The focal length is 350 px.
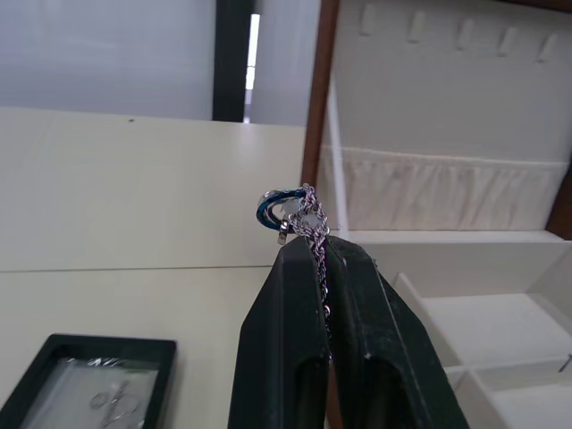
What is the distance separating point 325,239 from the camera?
91mm

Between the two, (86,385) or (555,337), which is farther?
(555,337)

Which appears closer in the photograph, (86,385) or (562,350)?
(86,385)

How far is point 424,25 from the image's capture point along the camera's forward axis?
21.7 centimetres

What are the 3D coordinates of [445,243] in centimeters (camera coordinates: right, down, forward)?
(11.6, 2.1, 25.4)

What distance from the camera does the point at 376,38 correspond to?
0.217 meters

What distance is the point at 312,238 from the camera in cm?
9.4

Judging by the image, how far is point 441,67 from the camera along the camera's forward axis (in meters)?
0.234

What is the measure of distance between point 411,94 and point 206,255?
20.2cm

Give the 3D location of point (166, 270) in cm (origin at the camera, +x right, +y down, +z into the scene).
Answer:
(-9.4, 4.4, 27.8)

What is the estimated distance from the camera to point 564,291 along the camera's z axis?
277 millimetres

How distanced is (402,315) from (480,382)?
0.159 meters

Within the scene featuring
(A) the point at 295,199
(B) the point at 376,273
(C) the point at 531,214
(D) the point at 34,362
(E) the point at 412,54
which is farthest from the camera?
(C) the point at 531,214

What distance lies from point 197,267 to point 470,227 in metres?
0.222

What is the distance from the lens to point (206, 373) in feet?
0.673

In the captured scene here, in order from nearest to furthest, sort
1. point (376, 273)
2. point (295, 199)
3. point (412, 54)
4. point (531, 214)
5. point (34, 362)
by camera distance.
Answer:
point (376, 273)
point (295, 199)
point (34, 362)
point (412, 54)
point (531, 214)

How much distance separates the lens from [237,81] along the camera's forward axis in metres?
0.770

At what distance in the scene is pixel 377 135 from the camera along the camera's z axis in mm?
244

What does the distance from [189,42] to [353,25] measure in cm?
62.6

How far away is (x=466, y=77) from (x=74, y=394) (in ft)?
1.003

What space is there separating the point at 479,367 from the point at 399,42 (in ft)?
0.653

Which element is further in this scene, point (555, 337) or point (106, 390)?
point (555, 337)

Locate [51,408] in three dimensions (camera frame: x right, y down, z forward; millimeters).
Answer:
(-114, 95, 170)
